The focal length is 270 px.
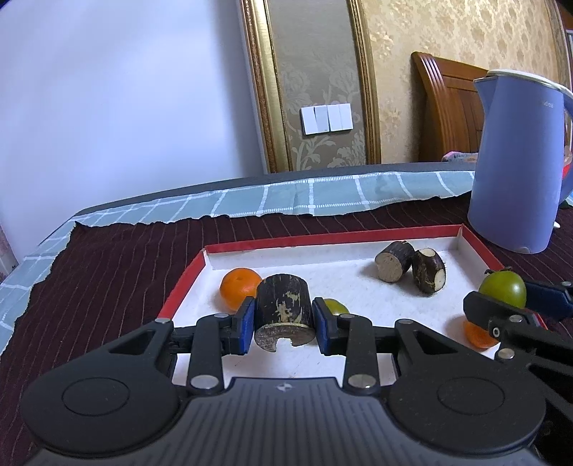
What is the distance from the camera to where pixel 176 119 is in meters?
0.779

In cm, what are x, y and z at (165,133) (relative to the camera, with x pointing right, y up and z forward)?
(-39.9, 35.3, 79.3)

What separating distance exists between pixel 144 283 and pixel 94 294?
8.8cm

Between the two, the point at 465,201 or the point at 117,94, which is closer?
the point at 465,201

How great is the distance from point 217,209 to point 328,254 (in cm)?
26.7

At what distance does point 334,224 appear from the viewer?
374 mm

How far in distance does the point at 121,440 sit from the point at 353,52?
97.4cm

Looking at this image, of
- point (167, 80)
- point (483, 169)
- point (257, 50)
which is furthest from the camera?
point (167, 80)

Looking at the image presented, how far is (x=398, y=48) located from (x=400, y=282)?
0.975 metres

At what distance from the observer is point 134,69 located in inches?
26.05

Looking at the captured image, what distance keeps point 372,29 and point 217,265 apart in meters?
0.969

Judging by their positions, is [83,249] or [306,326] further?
[83,249]

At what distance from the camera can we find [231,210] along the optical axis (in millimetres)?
474

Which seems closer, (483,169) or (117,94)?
(483,169)

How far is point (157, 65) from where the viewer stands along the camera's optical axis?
675mm

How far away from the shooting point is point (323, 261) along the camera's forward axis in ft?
0.983

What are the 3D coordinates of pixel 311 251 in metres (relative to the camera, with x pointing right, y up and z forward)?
(0.030, -0.014, 0.297)

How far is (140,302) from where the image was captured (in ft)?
0.919

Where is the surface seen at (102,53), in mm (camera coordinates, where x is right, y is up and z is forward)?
(-630, 640, 596)

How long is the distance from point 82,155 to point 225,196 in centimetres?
68.4

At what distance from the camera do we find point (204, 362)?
2.74 inches

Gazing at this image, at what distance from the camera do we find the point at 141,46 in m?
0.628

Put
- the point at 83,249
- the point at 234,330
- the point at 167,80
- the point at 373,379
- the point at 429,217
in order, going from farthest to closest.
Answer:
the point at 167,80
the point at 83,249
the point at 429,217
the point at 234,330
the point at 373,379
